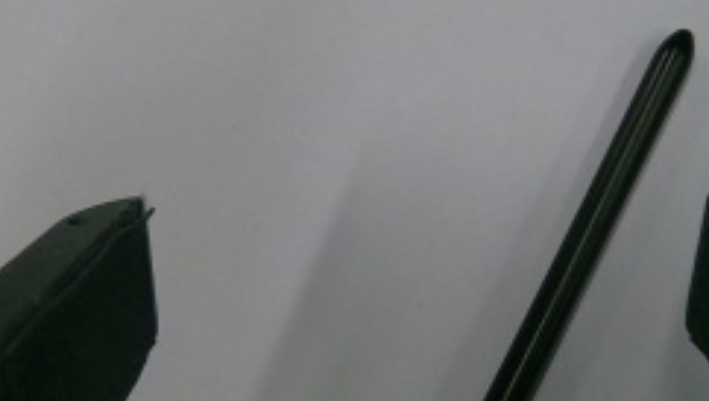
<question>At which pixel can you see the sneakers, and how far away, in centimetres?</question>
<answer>No sneakers in view, so I can't say.</answer>
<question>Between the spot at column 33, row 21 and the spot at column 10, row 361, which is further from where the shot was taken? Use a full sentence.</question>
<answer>Between the spot at column 10, row 361 and the spot at column 33, row 21, the greater distance from the camera belongs to the spot at column 33, row 21.</answer>
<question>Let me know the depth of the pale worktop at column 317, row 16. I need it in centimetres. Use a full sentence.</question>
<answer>The camera is separated from the pale worktop at column 317, row 16 by 15.5 centimetres.</answer>
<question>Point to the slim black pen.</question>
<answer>column 581, row 279</answer>
